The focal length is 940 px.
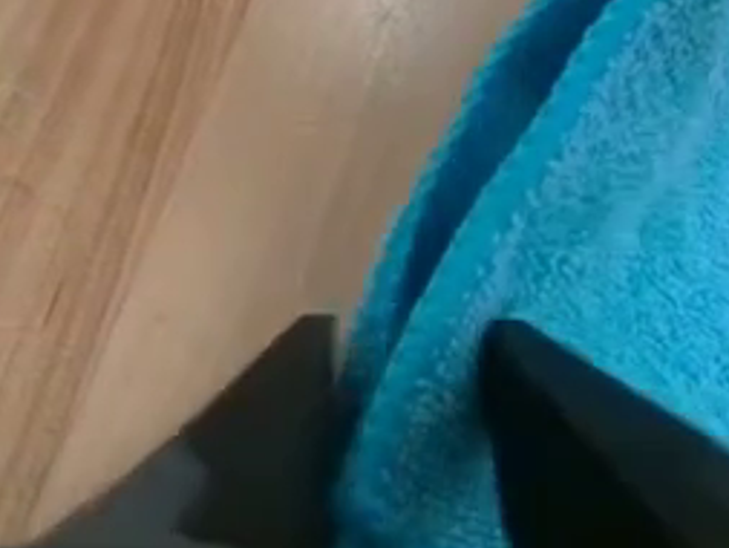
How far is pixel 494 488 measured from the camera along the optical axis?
4.20 inches

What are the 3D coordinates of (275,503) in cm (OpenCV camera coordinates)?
(-0.7, 1.7, 7.0)

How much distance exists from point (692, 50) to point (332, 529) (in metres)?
0.09

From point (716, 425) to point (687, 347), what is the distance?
0.01 m

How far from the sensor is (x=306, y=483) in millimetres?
82

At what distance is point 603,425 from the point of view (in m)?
0.08

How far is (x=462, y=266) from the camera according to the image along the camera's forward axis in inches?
4.13

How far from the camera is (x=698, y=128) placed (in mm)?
150

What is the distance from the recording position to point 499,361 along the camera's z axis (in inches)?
3.90

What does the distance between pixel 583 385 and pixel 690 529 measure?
25 mm

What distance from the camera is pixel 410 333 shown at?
0.10m

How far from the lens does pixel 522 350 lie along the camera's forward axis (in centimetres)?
9.8

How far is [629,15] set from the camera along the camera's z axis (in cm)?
12.0

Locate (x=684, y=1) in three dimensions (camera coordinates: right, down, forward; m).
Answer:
(0.043, -0.037, 0.128)

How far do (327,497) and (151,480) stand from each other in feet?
0.08

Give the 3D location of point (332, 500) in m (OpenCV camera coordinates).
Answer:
(-0.003, 0.022, 0.093)

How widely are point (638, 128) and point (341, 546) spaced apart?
0.07 meters
